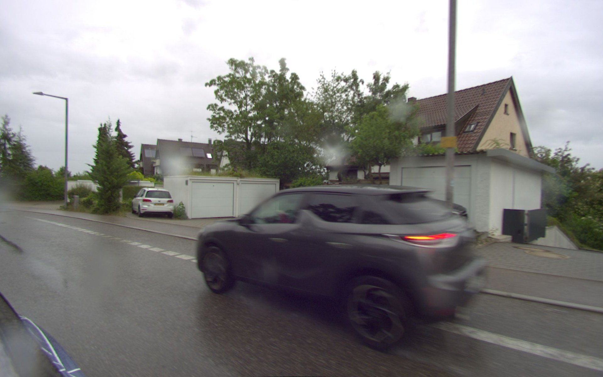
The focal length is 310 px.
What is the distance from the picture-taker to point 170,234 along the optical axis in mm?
10500

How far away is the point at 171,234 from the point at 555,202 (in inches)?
624

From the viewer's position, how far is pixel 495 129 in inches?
799

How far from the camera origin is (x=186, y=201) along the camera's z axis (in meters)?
17.7

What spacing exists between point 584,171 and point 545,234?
60.6 feet

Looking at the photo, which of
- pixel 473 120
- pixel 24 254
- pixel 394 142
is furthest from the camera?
pixel 473 120

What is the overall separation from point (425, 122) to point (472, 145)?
364 inches

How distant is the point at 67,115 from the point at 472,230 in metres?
28.0

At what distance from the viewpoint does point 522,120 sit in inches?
876

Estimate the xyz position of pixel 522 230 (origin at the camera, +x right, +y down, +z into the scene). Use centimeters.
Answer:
(162, 30, 224)

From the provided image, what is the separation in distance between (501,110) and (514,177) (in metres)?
13.5

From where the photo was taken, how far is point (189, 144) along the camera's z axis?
57.2m

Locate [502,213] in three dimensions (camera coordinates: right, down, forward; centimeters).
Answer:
(152, 18, 231)

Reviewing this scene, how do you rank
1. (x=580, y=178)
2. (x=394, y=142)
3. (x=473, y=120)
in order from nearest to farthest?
(x=394, y=142) < (x=580, y=178) < (x=473, y=120)

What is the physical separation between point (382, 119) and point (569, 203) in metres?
11.2

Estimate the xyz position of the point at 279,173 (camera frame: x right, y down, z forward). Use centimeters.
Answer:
(-118, -92, 2104)

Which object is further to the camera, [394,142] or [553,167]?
[553,167]

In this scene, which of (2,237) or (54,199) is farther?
(54,199)

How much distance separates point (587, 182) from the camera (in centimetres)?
1512

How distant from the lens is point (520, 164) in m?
10.4

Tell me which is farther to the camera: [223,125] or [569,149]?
[223,125]

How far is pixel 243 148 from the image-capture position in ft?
88.5

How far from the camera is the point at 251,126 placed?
23.0 metres
